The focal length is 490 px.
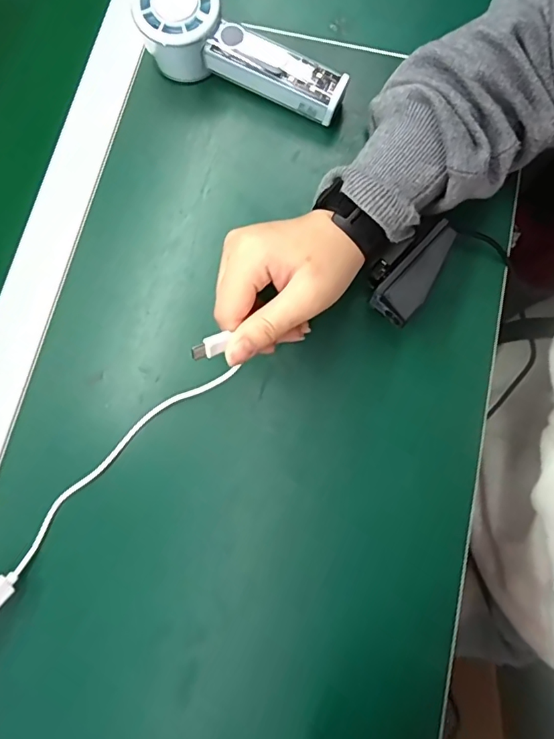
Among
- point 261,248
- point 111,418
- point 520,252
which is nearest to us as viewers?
point 261,248

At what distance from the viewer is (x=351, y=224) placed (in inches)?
10.69

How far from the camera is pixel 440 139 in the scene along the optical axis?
268 mm

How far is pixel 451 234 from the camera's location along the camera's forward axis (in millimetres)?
303

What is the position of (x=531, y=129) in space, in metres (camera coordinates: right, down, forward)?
(0.156, -0.148, 0.268)

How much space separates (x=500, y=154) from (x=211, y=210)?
0.640 feet

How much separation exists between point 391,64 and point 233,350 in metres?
0.256

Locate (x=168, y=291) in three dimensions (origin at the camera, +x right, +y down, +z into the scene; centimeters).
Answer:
(-7.4, -6.1, 34.3)

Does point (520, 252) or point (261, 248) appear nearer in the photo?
point (261, 248)

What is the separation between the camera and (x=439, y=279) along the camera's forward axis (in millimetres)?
327

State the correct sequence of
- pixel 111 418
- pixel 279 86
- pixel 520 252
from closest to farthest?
pixel 279 86 < pixel 111 418 < pixel 520 252

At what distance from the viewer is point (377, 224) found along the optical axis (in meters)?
0.270

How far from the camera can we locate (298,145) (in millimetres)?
330

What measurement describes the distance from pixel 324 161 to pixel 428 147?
8.5 centimetres

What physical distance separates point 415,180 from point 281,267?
100 millimetres

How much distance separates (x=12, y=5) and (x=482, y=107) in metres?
0.696

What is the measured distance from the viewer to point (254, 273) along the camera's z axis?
0.844 ft

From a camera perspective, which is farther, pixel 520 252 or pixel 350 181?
pixel 520 252

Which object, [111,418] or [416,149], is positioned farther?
[111,418]

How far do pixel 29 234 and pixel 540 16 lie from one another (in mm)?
367

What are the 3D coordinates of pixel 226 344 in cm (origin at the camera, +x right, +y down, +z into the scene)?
(-2.5, -1.9, 26.3)

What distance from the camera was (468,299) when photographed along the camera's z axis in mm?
333

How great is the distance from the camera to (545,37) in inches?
9.78
